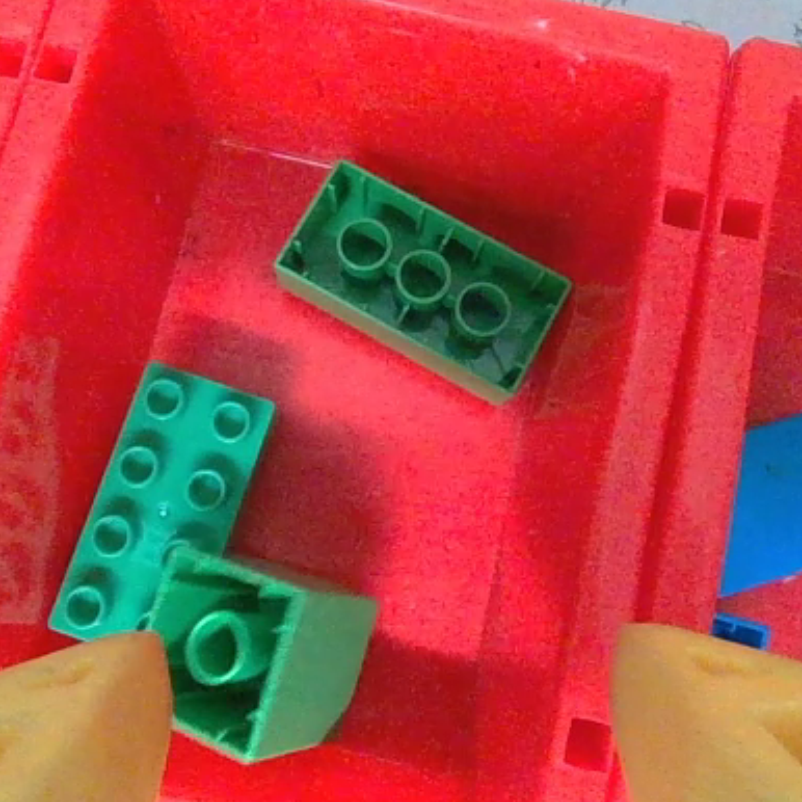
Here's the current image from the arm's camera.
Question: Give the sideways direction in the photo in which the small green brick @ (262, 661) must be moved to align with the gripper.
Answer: Right.

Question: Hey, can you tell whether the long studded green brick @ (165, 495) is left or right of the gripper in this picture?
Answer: Left.

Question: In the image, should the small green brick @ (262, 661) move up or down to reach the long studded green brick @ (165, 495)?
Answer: Up.

